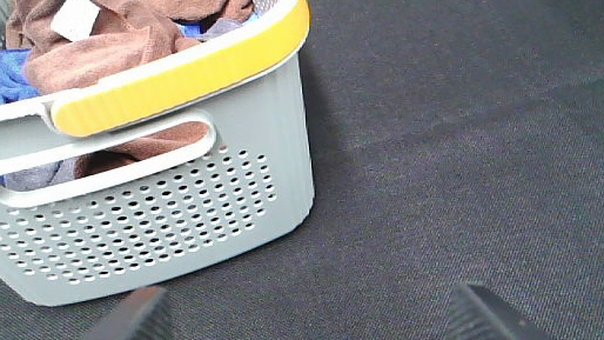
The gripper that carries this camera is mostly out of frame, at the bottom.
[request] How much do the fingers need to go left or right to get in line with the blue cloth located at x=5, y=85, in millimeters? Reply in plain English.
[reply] The off-center distance of the blue cloth located at x=5, y=85 from the gripper centerline is 240 millimeters to the left.
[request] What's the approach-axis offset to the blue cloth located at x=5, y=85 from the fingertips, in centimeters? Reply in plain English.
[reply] Looking down the gripper's axis, the fingertips are behind the blue cloth located at x=5, y=85 by 37 centimeters.
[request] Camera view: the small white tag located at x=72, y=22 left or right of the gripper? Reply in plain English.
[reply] To reach the small white tag located at x=72, y=22, the hand has to go left.
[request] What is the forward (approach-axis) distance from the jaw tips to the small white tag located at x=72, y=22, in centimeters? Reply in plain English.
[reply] The remaining forward travel before the fingers are even with the small white tag located at x=72, y=22 is 35 centimeters.
